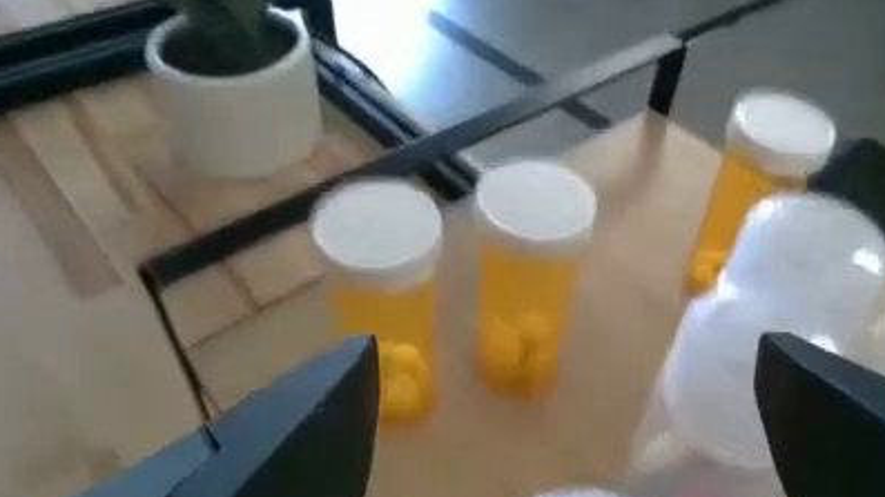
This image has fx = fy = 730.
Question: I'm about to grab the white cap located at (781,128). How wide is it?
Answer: approx. 0.027 meters

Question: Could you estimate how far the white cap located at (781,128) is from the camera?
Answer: approx. 0.187 meters

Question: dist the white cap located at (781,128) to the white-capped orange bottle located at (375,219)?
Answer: approx. 0.107 meters

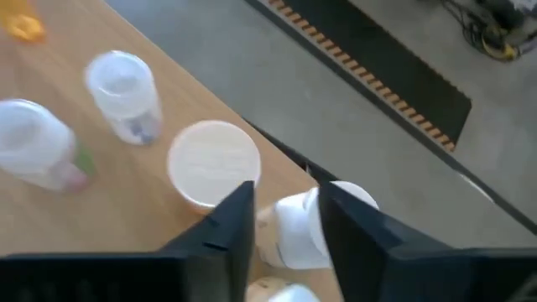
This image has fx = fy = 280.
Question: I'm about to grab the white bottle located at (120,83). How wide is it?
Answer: approx. 0.032 meters

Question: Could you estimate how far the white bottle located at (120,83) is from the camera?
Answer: approx. 0.146 meters

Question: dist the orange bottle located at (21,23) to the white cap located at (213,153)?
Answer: approx. 0.188 meters

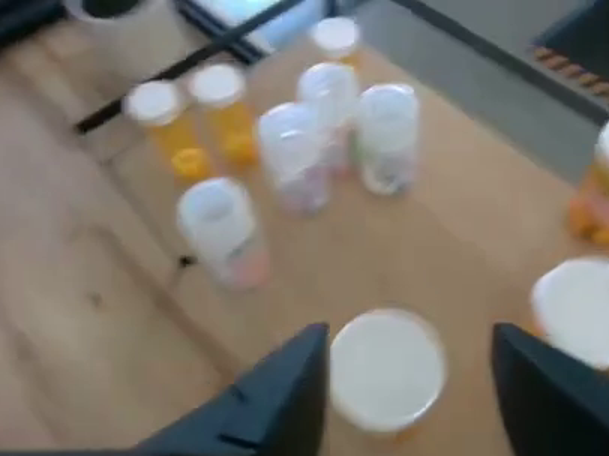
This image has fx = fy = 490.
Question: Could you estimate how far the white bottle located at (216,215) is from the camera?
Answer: approx. 0.224 meters

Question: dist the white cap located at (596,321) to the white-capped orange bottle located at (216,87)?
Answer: approx. 0.216 meters

